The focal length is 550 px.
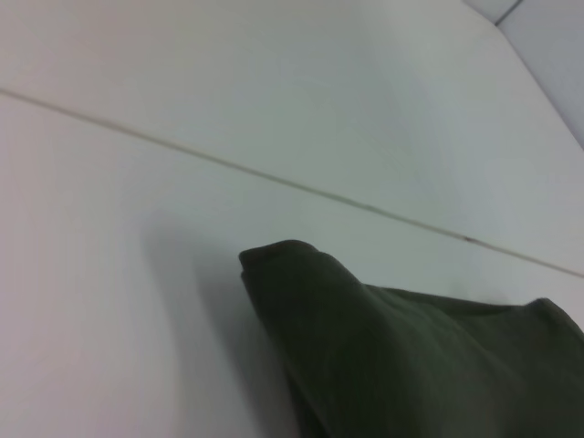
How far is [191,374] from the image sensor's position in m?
0.21

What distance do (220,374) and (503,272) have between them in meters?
0.29

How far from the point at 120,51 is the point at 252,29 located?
0.13m

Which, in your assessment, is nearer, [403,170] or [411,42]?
[403,170]

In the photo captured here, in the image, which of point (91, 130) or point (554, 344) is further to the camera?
point (554, 344)

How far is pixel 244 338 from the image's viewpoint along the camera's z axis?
235mm

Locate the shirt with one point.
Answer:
(301,275)

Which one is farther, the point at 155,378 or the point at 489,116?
the point at 489,116

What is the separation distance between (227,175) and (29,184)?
105 millimetres

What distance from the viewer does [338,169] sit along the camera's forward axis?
14.74 inches

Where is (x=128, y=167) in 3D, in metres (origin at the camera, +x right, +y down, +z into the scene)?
(-0.072, -0.025, 0.257)

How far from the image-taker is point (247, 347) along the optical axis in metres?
0.23

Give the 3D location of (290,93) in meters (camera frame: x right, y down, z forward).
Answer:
(0.004, -0.091, 0.393)

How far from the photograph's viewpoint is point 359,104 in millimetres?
454

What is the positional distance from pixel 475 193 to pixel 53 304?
15.49 inches

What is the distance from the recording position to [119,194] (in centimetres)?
24.4

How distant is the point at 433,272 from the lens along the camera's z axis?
0.37 m

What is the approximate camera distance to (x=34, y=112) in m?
0.24
